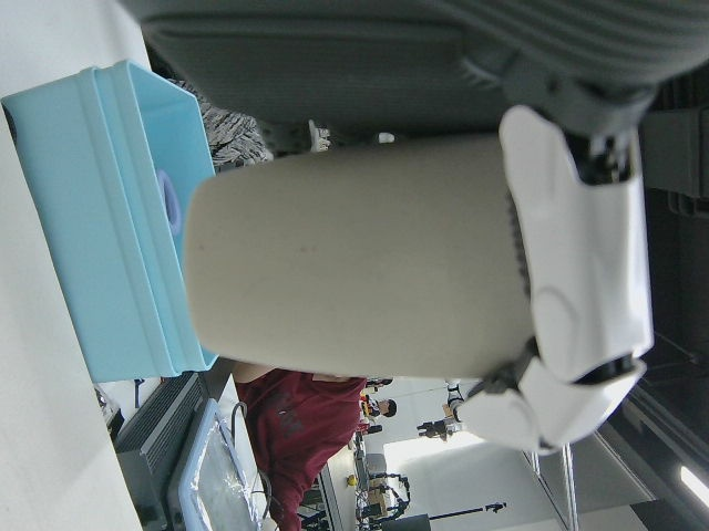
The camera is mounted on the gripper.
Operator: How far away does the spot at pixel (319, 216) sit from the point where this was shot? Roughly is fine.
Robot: Approximately 0.11 meters.
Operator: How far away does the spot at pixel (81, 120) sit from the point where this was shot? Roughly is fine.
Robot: Approximately 0.49 meters.
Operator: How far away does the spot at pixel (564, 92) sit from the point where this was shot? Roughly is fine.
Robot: Approximately 0.07 meters.
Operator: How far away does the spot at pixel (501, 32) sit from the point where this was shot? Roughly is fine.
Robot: Approximately 0.07 meters.
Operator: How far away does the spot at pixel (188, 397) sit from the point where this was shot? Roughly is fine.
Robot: Approximately 0.84 meters.
